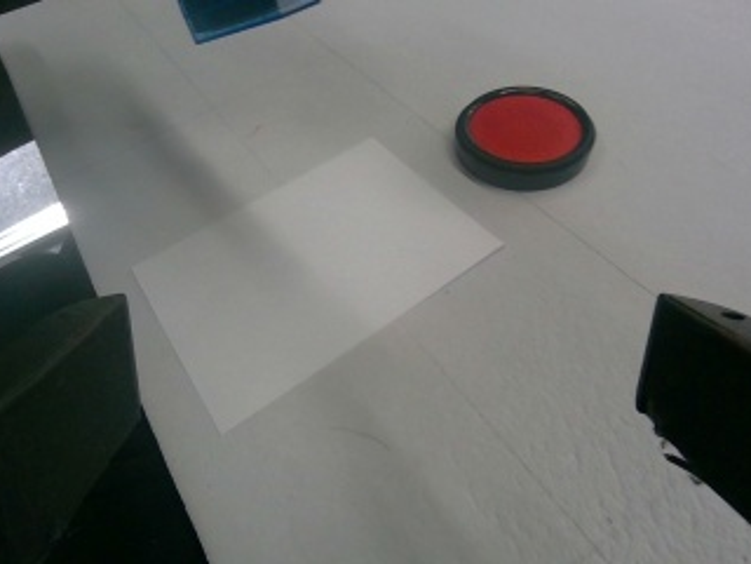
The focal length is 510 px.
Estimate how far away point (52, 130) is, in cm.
33.0
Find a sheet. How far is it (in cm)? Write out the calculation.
Location: (313, 271)
Edge pixels: (177, 350), (438, 193)
Size in pixels = √((438 - 177)² + (350 - 193)²) = 305 px
True size ≈ 14.6 cm
Distance = focal length × true size / size in pixels = 510 × 14.6 / 305 = 24.4 cm
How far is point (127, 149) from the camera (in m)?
0.310
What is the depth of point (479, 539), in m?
0.166
